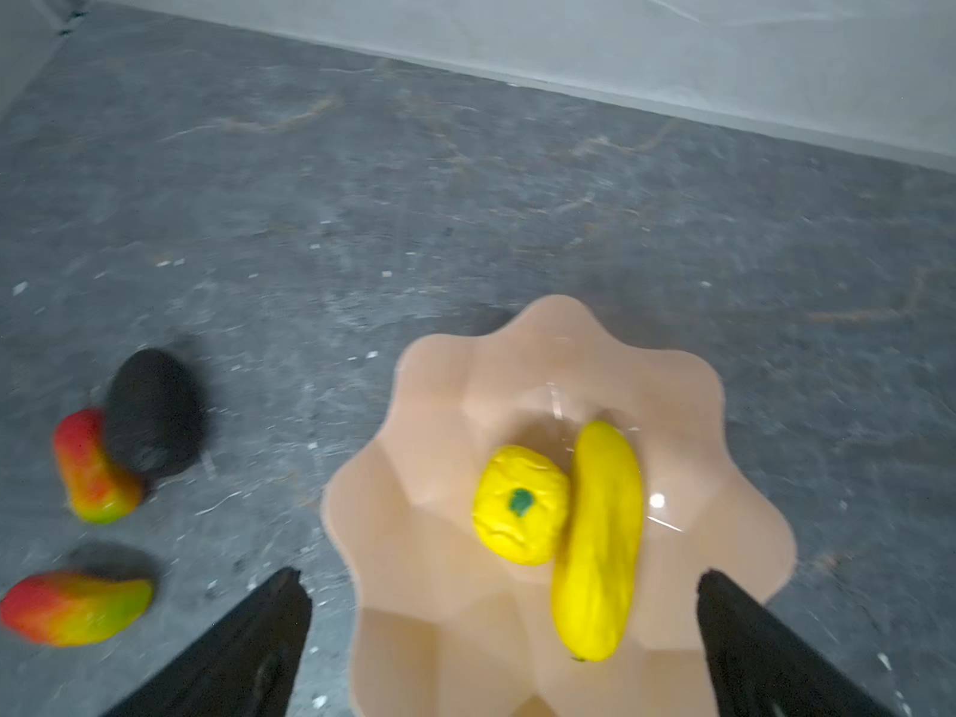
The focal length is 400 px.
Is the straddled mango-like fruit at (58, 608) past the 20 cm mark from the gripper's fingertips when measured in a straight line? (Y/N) Y
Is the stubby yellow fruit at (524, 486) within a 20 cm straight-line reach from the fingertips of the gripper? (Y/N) Y
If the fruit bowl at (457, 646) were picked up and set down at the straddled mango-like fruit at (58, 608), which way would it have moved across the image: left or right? left
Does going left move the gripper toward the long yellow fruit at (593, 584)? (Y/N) N
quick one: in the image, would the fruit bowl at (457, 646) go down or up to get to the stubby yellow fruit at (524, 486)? up
